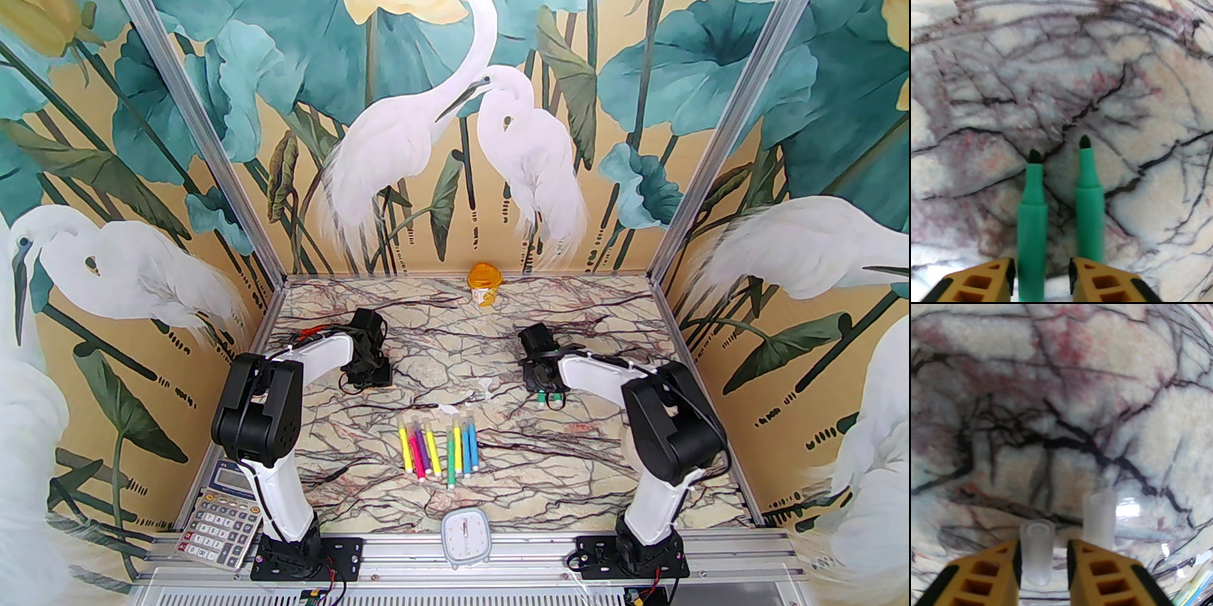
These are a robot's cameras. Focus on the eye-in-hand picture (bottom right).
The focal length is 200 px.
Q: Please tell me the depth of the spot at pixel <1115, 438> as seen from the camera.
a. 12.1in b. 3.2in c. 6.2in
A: b
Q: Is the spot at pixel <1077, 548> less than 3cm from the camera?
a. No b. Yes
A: a
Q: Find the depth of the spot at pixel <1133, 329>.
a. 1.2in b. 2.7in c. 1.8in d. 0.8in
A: b
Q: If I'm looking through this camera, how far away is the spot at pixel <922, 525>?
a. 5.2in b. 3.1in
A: b
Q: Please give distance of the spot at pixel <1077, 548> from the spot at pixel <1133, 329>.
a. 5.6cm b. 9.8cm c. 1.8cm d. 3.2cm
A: b
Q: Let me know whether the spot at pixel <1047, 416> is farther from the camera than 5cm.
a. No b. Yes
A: b
